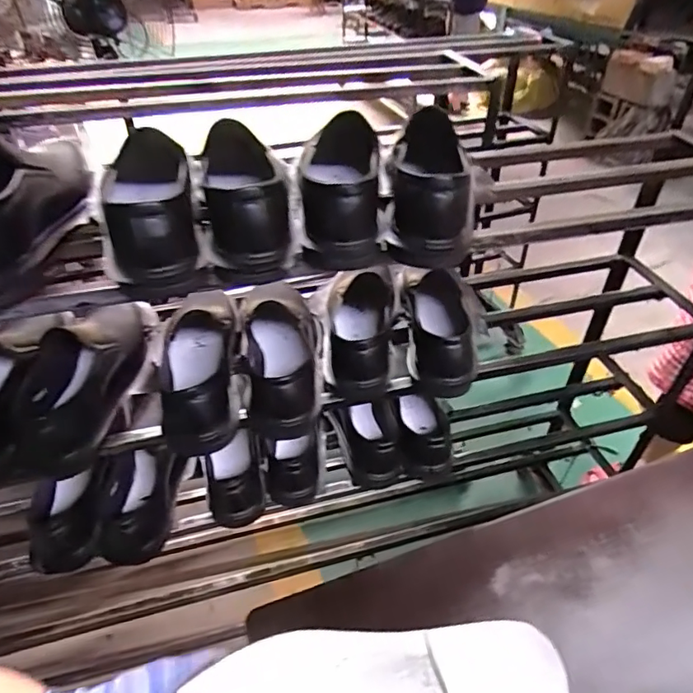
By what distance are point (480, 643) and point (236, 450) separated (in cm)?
51.5

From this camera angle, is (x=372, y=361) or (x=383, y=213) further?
(x=372, y=361)

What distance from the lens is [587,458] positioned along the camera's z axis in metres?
1.204

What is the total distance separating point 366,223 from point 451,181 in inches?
3.73

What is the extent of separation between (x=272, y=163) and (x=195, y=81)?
47.8 centimetres

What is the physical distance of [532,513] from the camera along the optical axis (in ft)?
2.097

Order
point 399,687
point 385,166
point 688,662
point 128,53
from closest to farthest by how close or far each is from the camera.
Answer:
point 399,687, point 688,662, point 385,166, point 128,53

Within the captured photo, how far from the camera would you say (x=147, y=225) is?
17.99 inches

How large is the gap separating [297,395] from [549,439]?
546 mm

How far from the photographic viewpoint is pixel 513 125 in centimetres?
167.3

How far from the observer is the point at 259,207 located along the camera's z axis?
0.477 metres

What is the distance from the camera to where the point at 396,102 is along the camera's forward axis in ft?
3.295

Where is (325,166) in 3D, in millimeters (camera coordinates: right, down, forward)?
(-26, -233, 668)

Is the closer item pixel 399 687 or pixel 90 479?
pixel 399 687

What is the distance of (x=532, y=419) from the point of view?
4.128 ft

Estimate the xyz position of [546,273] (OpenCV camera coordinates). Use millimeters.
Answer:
(378, -137, 968)

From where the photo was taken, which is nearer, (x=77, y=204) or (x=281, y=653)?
(x=281, y=653)

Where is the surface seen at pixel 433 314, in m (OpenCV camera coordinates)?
(0.150, -0.056, 0.893)

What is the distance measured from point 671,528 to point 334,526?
0.967m

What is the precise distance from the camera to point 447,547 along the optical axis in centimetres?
60.6

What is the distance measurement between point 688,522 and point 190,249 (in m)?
0.654

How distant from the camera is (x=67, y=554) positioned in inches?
29.79

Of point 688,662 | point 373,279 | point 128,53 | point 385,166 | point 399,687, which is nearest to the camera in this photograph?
point 399,687
